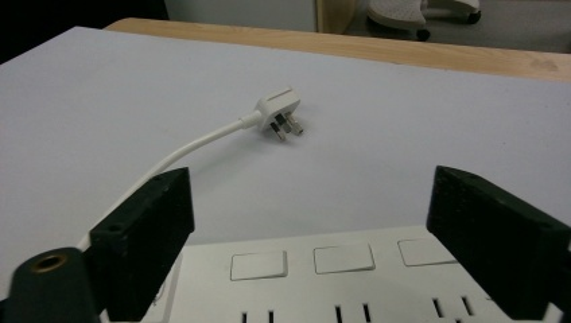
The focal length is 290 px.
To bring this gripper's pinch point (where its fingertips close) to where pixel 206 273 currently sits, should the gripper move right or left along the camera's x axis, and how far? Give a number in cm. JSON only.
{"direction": "left", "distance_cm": 5.0}

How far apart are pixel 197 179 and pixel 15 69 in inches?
16.03

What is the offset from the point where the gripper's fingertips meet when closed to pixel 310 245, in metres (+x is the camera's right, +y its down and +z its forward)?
(0.005, 0.039, 0.044)

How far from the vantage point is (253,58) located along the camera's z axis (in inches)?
13.97

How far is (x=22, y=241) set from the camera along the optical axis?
0.211 metres

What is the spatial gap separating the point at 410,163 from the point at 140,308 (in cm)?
19.8

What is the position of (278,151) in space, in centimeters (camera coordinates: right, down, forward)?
(-0.6, -0.8, 24.2)

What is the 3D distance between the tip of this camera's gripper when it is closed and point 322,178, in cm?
10.7

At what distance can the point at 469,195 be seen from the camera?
0.277ft

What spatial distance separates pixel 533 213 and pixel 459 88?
239 mm

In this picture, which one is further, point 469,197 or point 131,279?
point 469,197

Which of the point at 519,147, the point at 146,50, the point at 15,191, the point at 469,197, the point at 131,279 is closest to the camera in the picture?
the point at 131,279

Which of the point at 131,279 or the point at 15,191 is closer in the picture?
the point at 131,279

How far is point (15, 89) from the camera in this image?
0.381m

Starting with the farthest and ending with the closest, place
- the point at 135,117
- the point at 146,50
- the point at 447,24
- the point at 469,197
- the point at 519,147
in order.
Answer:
the point at 447,24, the point at 146,50, the point at 135,117, the point at 519,147, the point at 469,197

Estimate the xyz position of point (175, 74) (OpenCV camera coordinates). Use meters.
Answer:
(-0.132, -0.105, 0.352)

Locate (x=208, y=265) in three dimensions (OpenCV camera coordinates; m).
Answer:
(-0.041, 0.056, 0.155)

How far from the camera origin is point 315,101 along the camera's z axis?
283 millimetres

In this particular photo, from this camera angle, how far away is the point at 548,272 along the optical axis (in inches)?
2.57

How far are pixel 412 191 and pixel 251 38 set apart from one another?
0.345 m

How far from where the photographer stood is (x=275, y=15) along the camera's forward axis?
1.369 m

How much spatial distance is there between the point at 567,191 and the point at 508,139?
0.052 m

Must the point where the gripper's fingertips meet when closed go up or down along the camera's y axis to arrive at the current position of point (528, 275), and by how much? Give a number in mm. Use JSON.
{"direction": "down", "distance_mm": 20}

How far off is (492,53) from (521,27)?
1.573 metres

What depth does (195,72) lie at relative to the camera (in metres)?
0.351

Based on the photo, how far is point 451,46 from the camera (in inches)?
13.93

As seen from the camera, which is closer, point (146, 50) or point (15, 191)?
point (15, 191)
